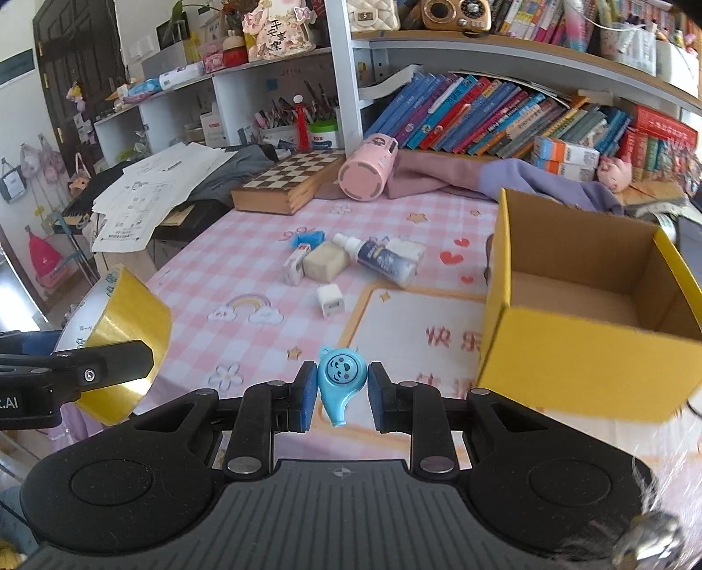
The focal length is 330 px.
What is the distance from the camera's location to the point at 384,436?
265mm

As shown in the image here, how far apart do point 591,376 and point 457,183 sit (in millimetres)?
471

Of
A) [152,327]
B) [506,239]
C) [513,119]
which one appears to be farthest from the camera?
[513,119]

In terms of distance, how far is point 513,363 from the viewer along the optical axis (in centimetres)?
23.3

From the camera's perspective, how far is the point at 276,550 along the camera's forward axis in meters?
0.036

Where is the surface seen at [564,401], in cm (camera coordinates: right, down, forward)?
(20.3, 9.9, 23.5)

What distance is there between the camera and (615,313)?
320 mm

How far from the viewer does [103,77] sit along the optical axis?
1.106 m

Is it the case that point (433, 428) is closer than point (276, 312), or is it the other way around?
point (433, 428)

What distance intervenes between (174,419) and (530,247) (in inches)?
16.99

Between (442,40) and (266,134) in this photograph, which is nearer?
(442,40)

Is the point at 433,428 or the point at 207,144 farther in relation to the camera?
the point at 207,144

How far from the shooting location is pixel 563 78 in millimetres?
544

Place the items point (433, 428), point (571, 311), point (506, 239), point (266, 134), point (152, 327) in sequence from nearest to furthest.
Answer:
point (433, 428) → point (152, 327) → point (506, 239) → point (571, 311) → point (266, 134)

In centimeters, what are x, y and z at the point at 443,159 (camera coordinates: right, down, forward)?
(20.8, -26.9, 60.2)

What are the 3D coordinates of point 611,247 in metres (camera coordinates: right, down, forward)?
(0.354, -0.059, 0.316)

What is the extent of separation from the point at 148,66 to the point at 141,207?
834mm

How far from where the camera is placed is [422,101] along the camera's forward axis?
64.4 centimetres

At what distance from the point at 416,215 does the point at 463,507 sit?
0.545 m

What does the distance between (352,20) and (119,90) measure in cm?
99.0

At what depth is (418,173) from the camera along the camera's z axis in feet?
2.036

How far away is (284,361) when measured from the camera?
0.342m

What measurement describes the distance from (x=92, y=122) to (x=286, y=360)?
2028 millimetres
